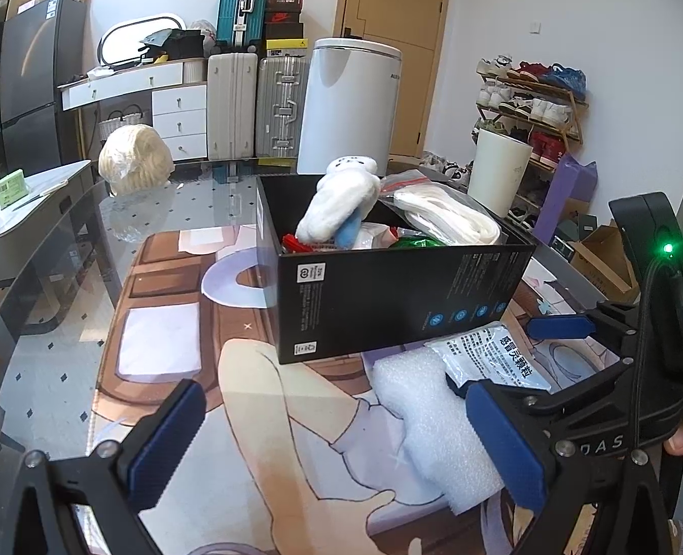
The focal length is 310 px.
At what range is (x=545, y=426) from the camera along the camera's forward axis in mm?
102

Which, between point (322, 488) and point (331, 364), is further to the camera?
point (331, 364)

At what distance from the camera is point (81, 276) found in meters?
0.214

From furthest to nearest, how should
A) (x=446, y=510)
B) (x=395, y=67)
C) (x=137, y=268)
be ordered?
(x=395, y=67)
(x=137, y=268)
(x=446, y=510)

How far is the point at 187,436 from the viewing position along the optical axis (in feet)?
0.281

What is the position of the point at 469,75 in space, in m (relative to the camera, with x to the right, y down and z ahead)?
(0.974, -1.553, 1.869)

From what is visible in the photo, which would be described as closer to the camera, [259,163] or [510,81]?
[510,81]

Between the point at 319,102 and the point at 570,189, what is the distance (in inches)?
51.98

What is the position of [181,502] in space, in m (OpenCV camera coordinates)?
(-0.072, 0.100, 0.099)

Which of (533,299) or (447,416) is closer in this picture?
(447,416)

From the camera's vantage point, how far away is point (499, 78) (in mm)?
1372

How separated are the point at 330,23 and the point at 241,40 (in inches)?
31.81

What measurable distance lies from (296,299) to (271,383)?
5.3 centimetres

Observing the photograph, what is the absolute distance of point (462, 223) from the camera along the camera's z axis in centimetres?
20.0

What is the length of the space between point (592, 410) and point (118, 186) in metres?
0.526

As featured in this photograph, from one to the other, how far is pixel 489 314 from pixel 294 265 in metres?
0.160

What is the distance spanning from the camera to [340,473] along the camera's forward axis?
0.126 m

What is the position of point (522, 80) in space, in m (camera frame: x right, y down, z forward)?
(0.970, -1.069, 1.215)

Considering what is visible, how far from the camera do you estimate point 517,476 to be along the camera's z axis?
63 millimetres

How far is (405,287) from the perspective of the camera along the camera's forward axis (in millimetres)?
170

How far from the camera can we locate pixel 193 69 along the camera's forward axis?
4.521 ft

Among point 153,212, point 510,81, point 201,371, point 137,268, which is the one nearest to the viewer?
point 201,371

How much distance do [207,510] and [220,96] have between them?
1949 mm
